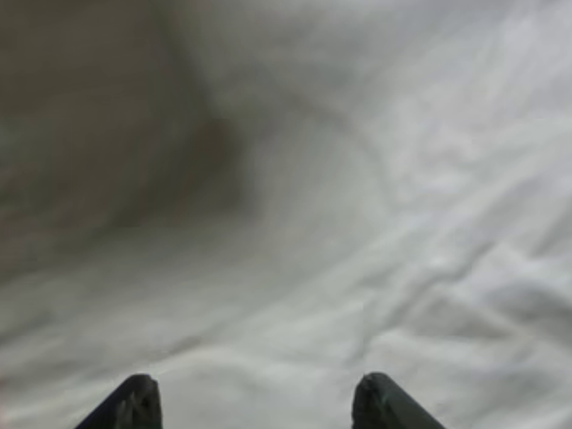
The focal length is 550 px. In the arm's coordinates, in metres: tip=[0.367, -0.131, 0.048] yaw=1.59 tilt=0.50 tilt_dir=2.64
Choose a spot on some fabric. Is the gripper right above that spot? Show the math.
Fabric: pixel (335, 139)
Spot straight below the gripper: (199, 324)
Error right in the image ≈ 0.039 m
Error up in the image ≈ 0.051 m
Image right, in the arm's axes = (cos(yaw), sin(yaw)) = (cos(1.59), sin(1.59)) = (-0.019, 1.000)
Image up, in the arm's axes = (-sin(yaw), cos(yaw)) = (-1.000, -0.019)
Move = error right * image right + error up * image up = 0.039 * (-0.019, 1.000) + 0.051 * (-1.000, -0.019) = (-0.052, 0.038) m
New position = tip + move = (0.367, -0.131) + (-0.052, 0.038) = (0.315, -0.093) m
Length of the move = sqrt((-0.052)^2 + 0.038^2) = 0.064 m
Lined up (within 0.02 m)? 0.064 >= 0.02, so no
